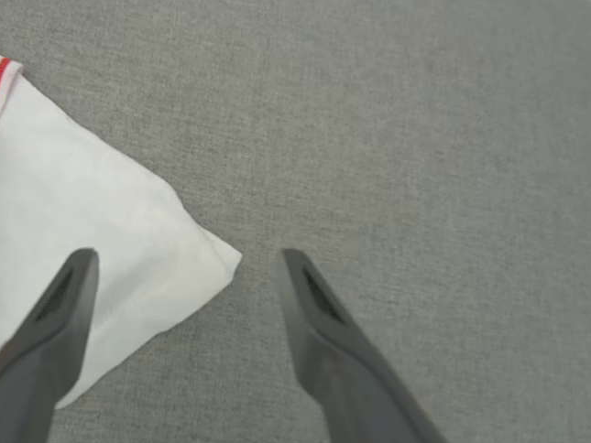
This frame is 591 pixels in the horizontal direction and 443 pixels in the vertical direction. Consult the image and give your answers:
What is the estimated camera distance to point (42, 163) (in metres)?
0.16

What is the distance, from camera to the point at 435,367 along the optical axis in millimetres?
210

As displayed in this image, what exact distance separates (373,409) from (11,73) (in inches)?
7.17

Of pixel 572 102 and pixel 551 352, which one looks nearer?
pixel 551 352

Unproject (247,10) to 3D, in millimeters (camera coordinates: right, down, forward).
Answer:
(-24, -108, 233)

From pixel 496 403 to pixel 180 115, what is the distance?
18.8 centimetres

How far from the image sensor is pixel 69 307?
0.08 m

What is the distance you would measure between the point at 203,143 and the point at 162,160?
0.069ft

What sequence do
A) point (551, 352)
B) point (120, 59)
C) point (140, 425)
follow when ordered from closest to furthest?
point (140, 425) → point (120, 59) → point (551, 352)

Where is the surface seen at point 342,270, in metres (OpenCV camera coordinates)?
(0.019, 0.021, 0.206)

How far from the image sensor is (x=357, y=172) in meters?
0.23

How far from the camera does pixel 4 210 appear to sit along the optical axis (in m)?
0.15

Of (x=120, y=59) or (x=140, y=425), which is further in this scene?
(x=120, y=59)

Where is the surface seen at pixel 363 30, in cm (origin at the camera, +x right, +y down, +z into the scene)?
(3.5, -10.3, 25.9)

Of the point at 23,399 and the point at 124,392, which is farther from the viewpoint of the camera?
the point at 124,392

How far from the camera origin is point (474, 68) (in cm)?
28.3

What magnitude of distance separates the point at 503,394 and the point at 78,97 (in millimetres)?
228

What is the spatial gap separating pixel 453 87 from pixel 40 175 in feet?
0.72

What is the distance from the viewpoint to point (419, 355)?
0.21 metres

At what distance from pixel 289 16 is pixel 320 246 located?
4.91 inches

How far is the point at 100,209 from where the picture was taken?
0.16 m

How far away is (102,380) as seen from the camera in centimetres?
15.4

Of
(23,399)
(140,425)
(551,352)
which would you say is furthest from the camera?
(551,352)
